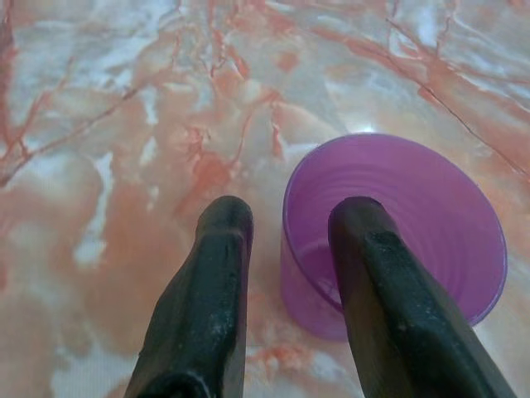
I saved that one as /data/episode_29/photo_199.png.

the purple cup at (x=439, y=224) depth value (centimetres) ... 13.0
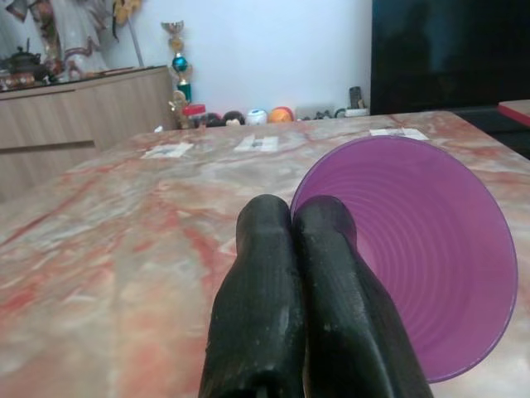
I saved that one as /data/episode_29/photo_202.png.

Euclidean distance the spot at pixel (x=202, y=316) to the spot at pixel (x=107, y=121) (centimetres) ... 96.0
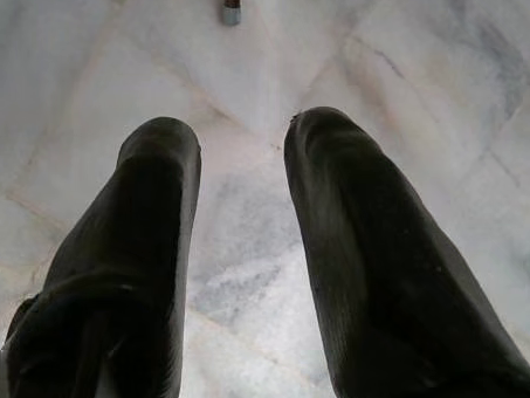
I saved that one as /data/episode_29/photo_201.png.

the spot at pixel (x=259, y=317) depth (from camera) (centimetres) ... 67.0
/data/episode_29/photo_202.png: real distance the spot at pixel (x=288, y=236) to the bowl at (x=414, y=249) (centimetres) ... 7.8
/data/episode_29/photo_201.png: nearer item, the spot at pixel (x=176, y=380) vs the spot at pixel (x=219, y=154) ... spot at pixel (x=176, y=380)
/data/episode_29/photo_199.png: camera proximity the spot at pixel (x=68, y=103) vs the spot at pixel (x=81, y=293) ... spot at pixel (x=81, y=293)
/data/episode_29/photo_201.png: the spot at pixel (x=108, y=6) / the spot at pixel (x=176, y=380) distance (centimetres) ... 61.5
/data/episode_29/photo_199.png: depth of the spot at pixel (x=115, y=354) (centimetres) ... 14.9
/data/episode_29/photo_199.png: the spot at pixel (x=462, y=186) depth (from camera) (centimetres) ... 12.3
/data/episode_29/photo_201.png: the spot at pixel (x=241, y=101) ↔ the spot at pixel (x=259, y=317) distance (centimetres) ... 30.2
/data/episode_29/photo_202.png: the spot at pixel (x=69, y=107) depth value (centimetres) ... 95.7
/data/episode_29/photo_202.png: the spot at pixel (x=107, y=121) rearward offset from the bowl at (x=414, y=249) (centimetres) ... 91.4
